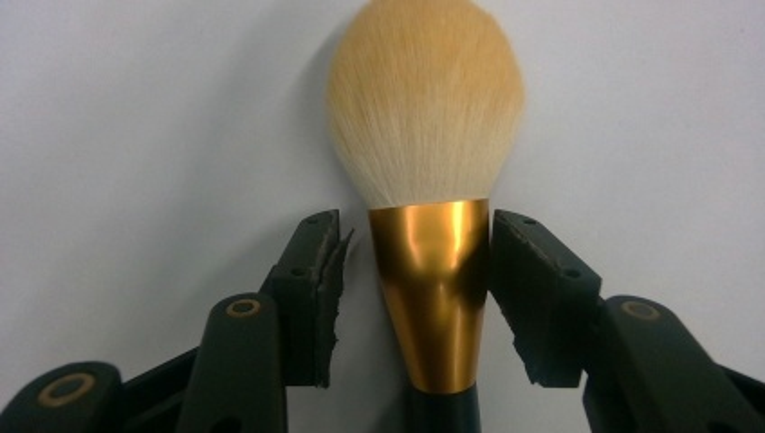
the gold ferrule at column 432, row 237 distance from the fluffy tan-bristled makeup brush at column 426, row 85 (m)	0.03
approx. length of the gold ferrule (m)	0.05
